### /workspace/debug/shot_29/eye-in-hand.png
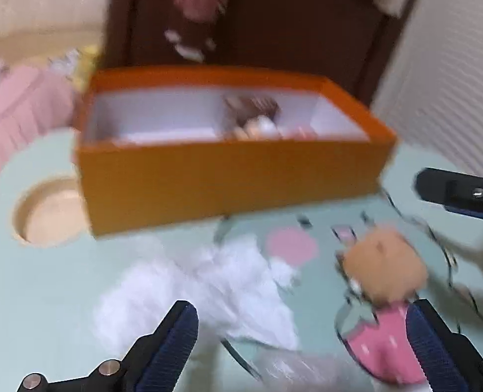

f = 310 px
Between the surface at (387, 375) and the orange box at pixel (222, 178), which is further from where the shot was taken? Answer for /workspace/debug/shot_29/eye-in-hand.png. The orange box at pixel (222, 178).
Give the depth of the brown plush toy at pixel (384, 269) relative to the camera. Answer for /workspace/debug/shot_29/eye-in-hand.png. 17.3 centimeters.
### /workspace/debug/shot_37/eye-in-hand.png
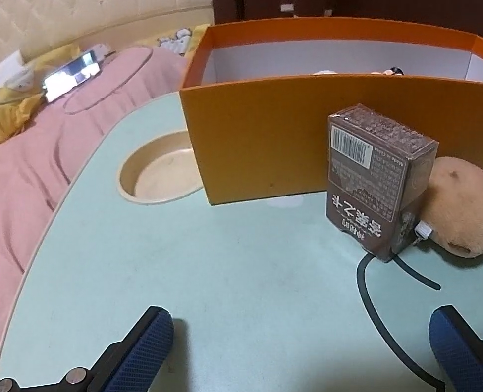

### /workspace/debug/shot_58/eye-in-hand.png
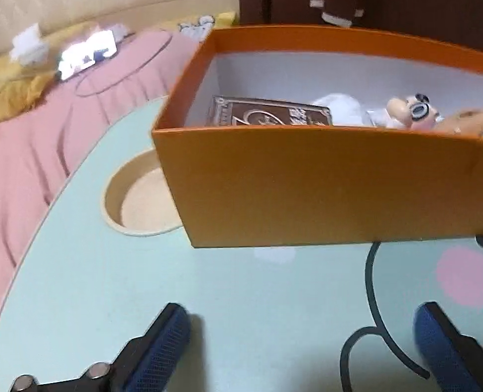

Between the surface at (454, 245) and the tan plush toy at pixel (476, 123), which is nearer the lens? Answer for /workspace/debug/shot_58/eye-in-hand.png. The tan plush toy at pixel (476, 123).
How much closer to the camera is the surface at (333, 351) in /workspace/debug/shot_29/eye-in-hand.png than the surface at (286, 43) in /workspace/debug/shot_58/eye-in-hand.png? 3.1 centimeters.
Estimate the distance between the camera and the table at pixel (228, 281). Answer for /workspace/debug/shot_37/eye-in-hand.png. 12.9 centimeters.
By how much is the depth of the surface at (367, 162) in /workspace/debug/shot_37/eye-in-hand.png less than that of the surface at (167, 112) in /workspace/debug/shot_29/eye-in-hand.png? 17.2 centimeters.
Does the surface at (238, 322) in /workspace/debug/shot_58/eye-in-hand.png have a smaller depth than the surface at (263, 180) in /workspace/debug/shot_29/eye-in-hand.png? Yep.
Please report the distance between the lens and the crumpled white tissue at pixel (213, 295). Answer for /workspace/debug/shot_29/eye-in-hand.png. 17.3 centimeters.
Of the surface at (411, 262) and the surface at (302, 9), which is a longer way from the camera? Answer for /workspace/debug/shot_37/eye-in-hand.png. The surface at (302, 9).
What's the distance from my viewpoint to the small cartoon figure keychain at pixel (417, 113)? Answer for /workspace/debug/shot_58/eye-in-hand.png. 15.8 centimeters.
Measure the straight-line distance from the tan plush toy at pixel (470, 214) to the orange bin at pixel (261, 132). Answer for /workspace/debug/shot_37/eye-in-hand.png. 9.8 centimeters.
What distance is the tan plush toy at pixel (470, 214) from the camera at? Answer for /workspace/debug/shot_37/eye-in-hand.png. 10.1 centimeters.
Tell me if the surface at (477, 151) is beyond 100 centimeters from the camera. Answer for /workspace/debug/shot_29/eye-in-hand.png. Nope.
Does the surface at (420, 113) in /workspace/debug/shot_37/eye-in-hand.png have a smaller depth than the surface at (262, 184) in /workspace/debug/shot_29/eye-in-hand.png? Yep.
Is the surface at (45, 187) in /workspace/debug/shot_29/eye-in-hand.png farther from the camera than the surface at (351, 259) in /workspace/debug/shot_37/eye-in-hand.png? Yep.
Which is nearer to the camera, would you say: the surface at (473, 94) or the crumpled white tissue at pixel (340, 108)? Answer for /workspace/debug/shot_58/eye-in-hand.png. The crumpled white tissue at pixel (340, 108).
